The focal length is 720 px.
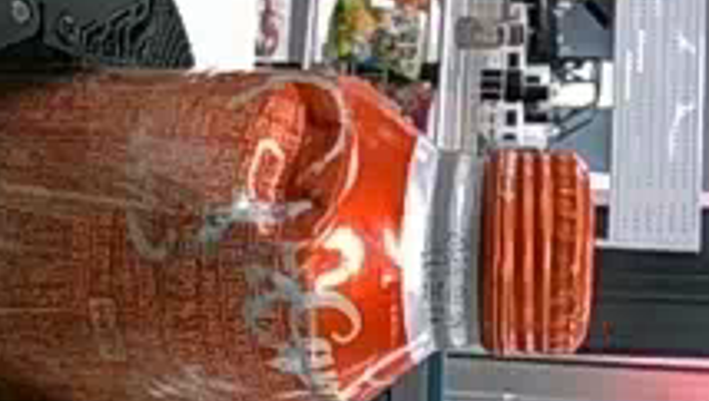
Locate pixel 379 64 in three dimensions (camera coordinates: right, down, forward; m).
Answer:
(0.061, -0.300, 1.618)

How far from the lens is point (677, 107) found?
4.821ft

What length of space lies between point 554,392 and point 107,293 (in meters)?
2.23

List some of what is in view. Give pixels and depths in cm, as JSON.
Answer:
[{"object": "red bottle", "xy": [71, 233], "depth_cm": 12.5}]

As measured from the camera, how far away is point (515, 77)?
26.909ft

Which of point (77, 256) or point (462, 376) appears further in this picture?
point (462, 376)

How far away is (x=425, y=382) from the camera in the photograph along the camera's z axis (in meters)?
0.54

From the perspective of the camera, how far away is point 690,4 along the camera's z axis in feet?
4.86

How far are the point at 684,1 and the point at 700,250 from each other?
21.22 inches

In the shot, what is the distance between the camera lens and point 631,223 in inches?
58.00

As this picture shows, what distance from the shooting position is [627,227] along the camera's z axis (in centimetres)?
147.4

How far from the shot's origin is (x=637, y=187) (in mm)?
1477

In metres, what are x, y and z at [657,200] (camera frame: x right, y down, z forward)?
(0.648, -0.001, 1.463)

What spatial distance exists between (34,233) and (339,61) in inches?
58.74

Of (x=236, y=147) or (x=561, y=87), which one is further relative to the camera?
(x=561, y=87)

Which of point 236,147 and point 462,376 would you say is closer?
point 236,147

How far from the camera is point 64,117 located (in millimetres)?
131

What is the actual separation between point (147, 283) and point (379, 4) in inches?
62.22
